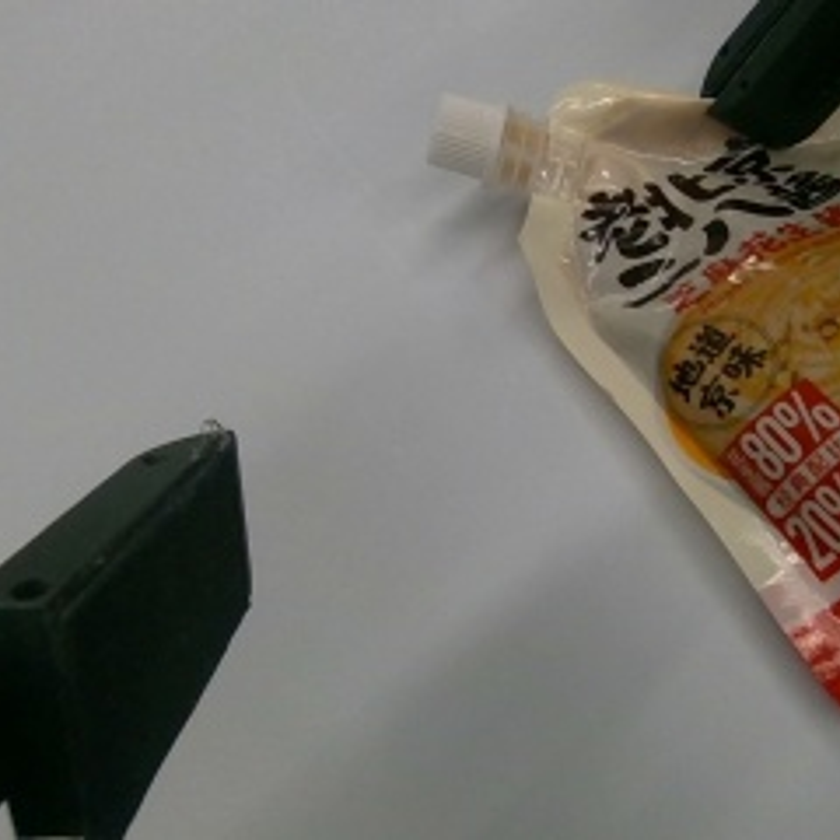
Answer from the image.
| gripper opening for the white ribbed screw cap (cm) | 1.6 |
